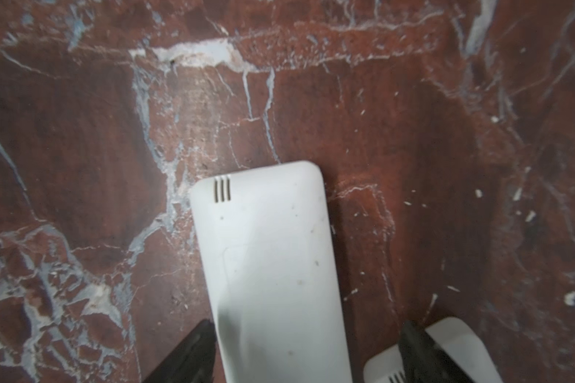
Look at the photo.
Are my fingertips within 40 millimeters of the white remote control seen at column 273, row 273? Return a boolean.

true

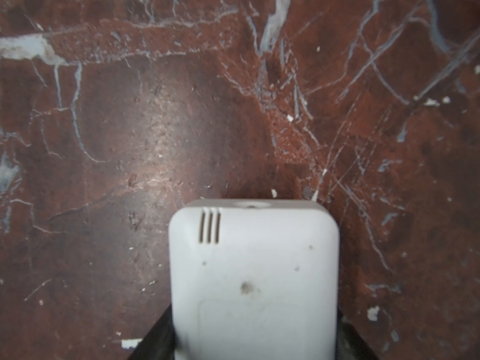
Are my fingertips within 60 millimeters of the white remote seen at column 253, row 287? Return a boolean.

true

